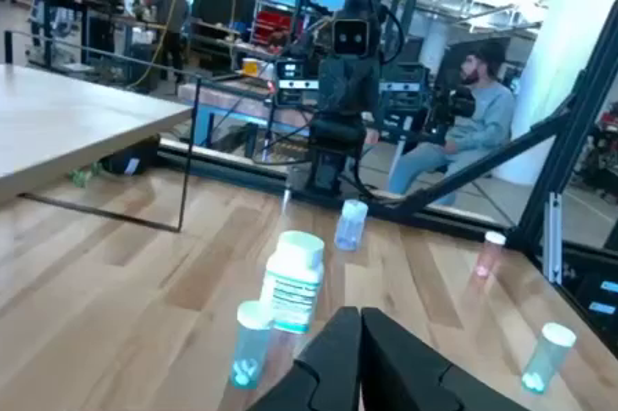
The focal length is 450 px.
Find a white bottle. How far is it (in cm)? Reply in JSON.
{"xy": [293, 275], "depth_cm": 37.6}
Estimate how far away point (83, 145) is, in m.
0.27
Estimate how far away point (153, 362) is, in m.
0.33
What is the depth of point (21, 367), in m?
0.30
